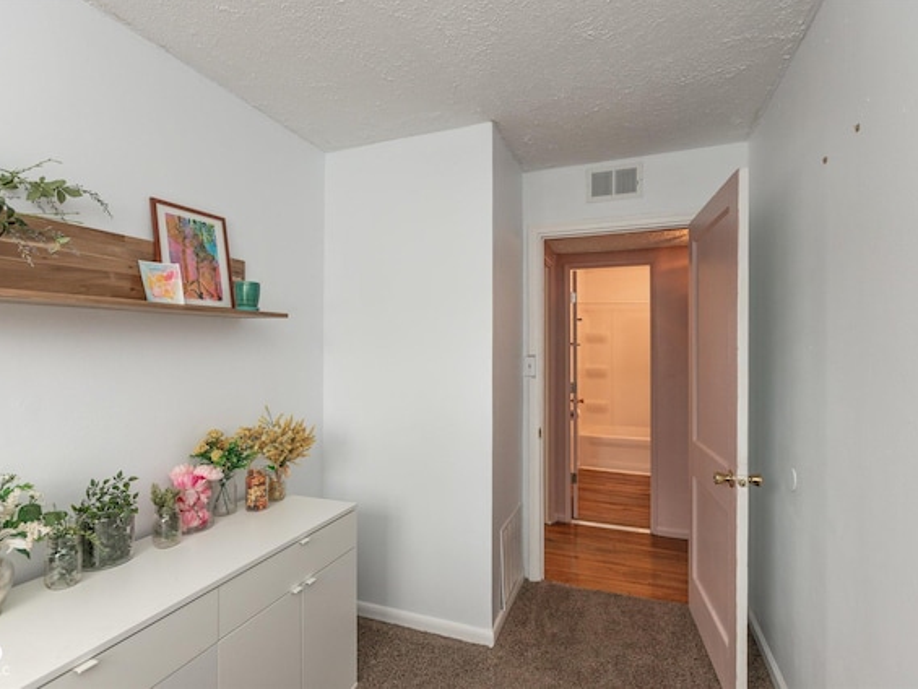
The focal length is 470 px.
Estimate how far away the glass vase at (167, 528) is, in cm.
149.5
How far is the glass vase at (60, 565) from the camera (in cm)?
123.0
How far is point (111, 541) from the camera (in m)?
1.337
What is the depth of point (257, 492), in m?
1.832
